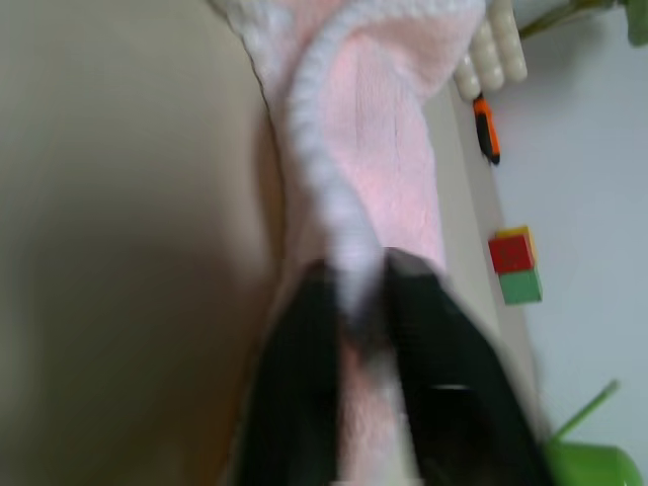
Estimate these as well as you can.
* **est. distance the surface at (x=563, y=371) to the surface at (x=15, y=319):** 0.629 metres
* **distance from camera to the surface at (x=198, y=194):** 0.108 metres
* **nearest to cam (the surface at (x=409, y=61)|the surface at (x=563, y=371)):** the surface at (x=409, y=61)
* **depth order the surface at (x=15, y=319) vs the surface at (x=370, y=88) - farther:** the surface at (x=370, y=88)
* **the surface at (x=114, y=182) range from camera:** 0.092 metres
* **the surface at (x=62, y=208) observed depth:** 0.082 metres
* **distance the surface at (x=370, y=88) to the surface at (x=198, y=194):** 0.084 metres
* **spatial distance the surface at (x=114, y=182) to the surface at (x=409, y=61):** 0.134 metres
